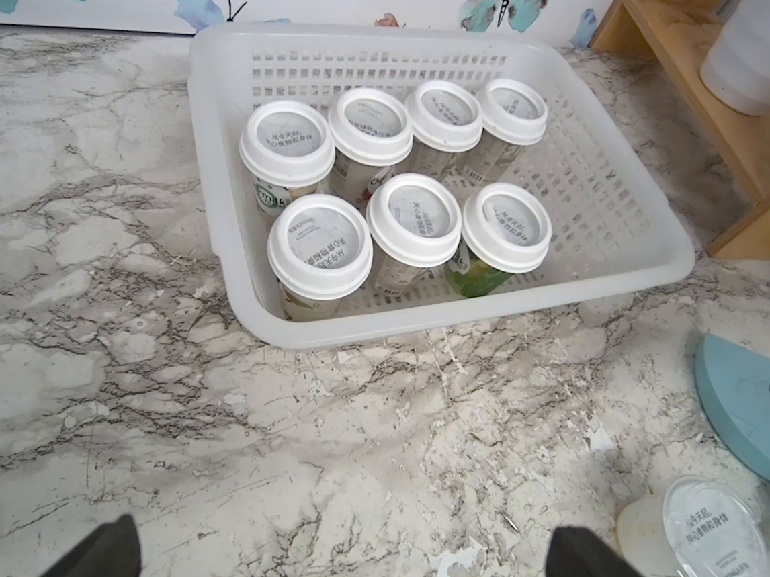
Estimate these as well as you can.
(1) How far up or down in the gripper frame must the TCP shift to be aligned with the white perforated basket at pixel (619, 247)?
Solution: 4.6 cm down
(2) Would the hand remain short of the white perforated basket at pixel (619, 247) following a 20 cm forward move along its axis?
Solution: yes
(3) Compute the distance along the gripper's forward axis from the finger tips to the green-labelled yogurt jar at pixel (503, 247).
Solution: roughly 22.8 cm
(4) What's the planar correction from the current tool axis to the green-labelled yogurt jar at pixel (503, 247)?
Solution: 11.2 cm to the right and 2.8 cm down
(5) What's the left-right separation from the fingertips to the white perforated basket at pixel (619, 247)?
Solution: 22.4 cm to the right
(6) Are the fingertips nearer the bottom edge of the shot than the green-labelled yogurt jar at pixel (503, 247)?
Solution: yes
